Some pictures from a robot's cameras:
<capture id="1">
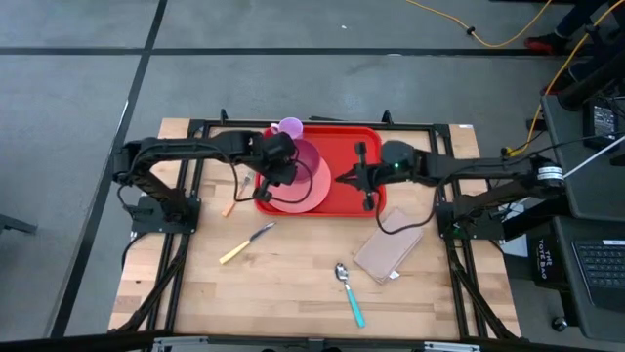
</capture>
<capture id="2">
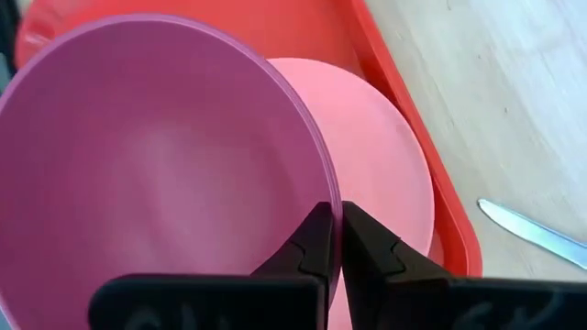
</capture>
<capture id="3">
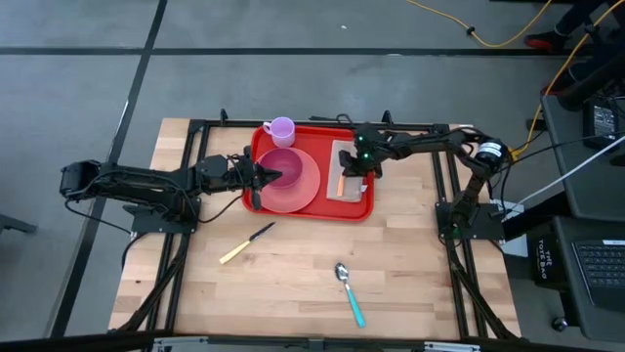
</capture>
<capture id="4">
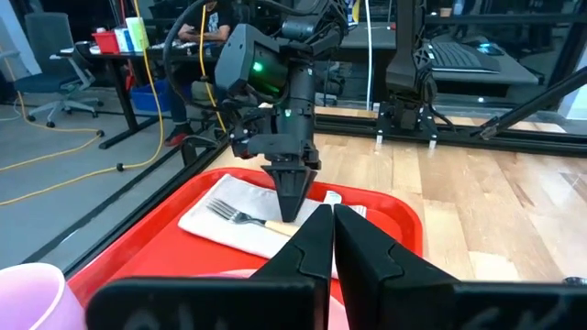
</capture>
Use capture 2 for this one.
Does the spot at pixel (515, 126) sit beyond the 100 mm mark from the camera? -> Yes
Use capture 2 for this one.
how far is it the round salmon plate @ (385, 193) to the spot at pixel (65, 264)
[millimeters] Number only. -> 208
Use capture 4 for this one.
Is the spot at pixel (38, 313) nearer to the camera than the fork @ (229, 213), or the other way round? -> spot at pixel (38, 313)
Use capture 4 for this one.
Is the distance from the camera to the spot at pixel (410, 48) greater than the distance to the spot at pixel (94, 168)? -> No
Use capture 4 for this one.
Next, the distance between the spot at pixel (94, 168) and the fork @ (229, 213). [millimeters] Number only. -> 2206
